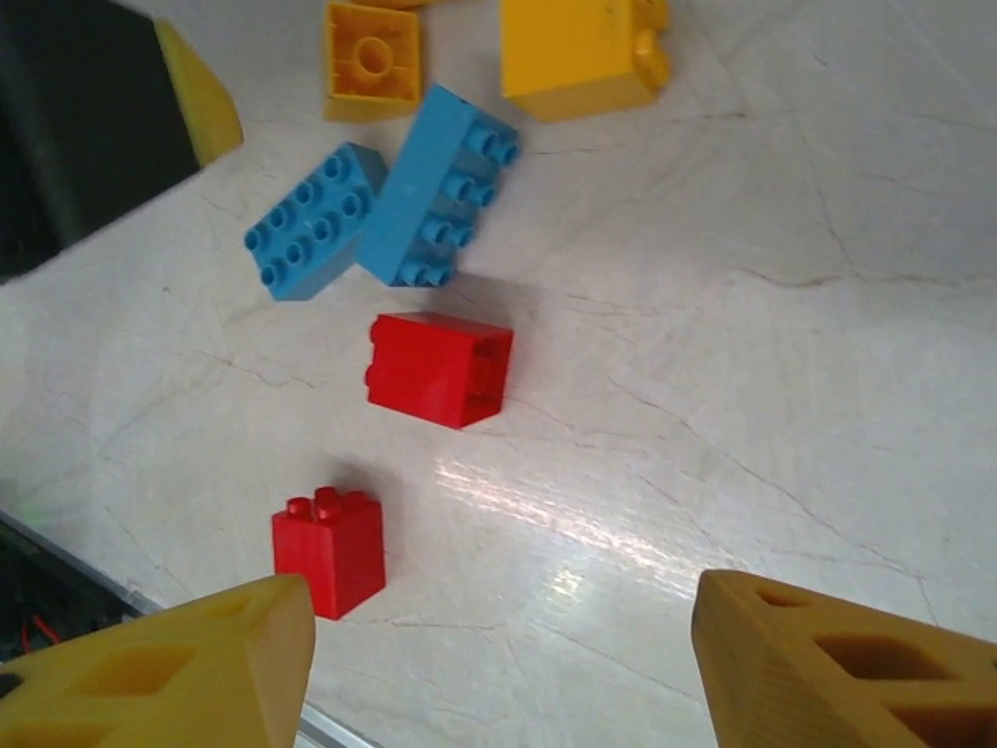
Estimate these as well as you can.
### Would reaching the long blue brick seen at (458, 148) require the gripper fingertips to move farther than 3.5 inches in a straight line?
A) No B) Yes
B

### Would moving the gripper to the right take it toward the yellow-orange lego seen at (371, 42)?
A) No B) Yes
A

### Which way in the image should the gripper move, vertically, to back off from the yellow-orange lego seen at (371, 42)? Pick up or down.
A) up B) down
B

